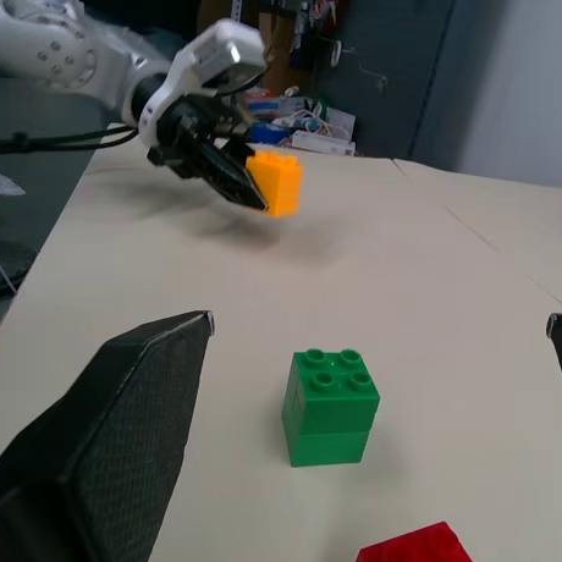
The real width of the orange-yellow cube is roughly 33 mm.
